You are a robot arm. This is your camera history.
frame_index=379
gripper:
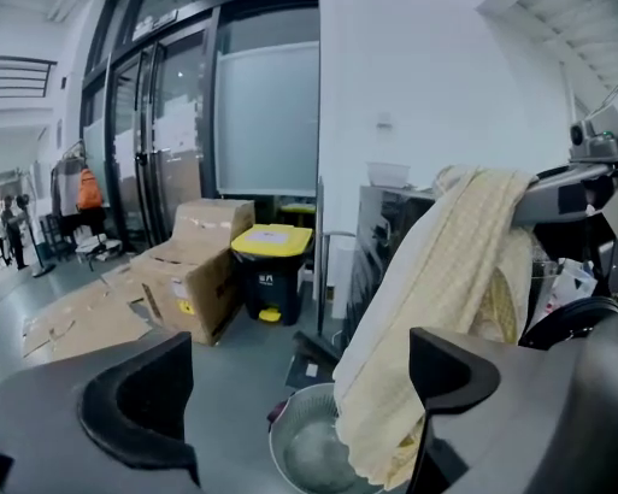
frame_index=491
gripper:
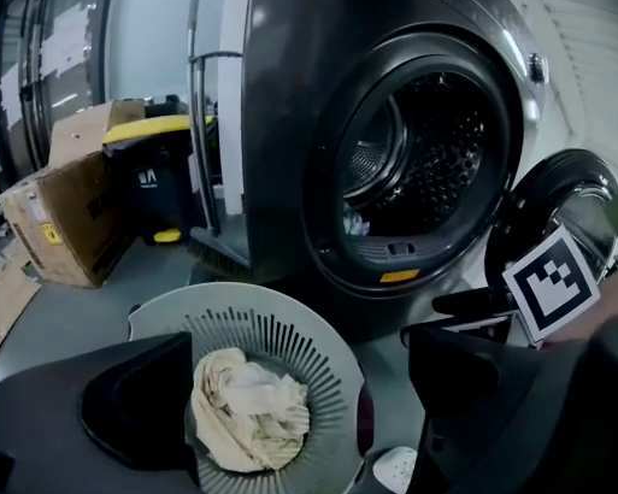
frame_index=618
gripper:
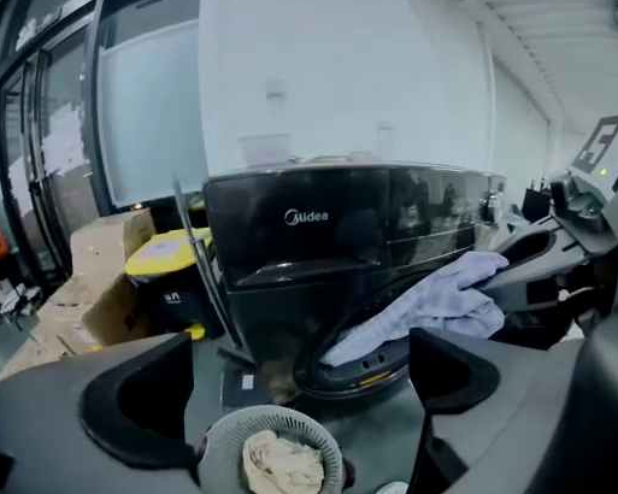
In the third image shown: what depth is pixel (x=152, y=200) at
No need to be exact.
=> approximately 1.07 meters
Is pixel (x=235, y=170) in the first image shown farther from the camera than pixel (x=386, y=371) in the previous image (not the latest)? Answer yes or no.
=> yes
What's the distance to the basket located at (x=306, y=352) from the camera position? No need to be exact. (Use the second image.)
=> approximately 0.31 meters
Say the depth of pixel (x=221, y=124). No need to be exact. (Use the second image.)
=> approximately 0.72 meters
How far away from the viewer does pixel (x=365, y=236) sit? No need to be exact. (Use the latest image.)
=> approximately 0.21 meters
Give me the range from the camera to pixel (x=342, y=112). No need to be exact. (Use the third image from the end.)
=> approximately 0.88 meters
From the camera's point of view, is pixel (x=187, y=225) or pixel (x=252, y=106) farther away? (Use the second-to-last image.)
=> pixel (x=187, y=225)
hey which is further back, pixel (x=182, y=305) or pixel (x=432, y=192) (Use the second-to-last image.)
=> pixel (x=432, y=192)
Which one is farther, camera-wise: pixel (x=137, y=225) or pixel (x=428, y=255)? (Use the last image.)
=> pixel (x=137, y=225)
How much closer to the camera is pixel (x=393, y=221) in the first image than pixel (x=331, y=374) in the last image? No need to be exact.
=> 0.11 meters
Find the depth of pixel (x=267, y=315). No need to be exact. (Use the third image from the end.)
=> approximately 1.08 meters
